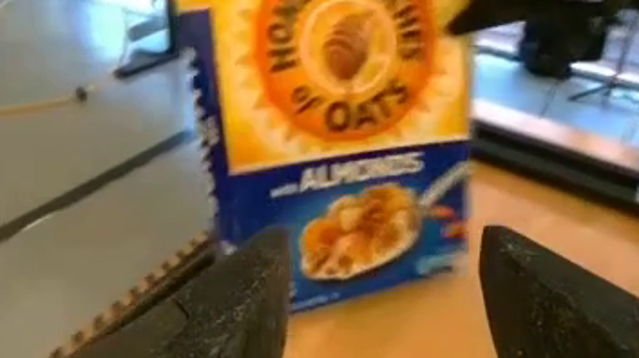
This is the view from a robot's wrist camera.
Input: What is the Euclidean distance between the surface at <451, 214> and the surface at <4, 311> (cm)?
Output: around 151.6 centimetres
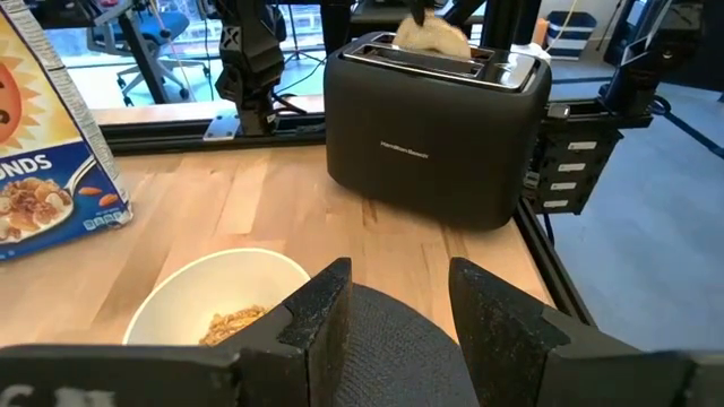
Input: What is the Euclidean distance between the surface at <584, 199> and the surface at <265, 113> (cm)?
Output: around 59.7 centimetres
